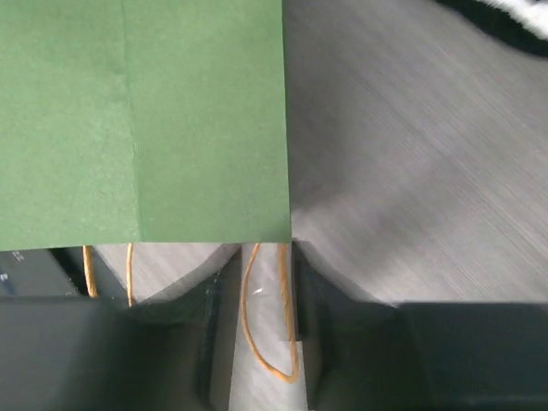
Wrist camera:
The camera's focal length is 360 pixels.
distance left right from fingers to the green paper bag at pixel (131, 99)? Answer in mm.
Best guess: 45 millimeters to the left.
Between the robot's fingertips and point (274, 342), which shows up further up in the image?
The robot's fingertips are further up in the image.
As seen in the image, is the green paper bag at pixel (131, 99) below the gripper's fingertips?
No.
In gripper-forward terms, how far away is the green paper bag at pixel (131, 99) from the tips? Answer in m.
Approximately 0.022 meters.
